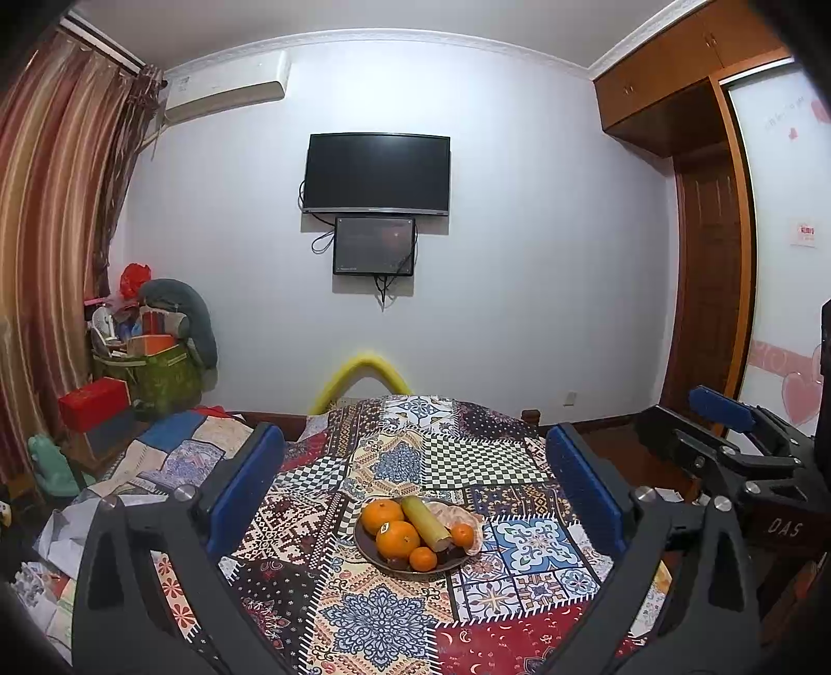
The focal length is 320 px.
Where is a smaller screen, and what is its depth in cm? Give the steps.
Location: (374, 247)
Endpoints: (334, 245), (413, 247)
Apparent size = sqrt((413 - 334)^2 + (247 - 245)^2) = 79 px
Actual size ≈ 38.5 cm
Distance from the camera = focal length * actual size / apparent size = 320 * 38.5 / 79 = 155.9 cm
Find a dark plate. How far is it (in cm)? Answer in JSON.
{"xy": [370, 551], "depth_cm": 38.5}
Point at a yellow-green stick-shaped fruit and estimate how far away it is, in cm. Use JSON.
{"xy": [425, 522], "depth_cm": 39.0}
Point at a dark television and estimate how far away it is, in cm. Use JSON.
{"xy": [377, 174], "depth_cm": 143.8}
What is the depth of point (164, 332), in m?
1.305
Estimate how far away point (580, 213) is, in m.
1.633
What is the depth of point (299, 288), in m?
1.577
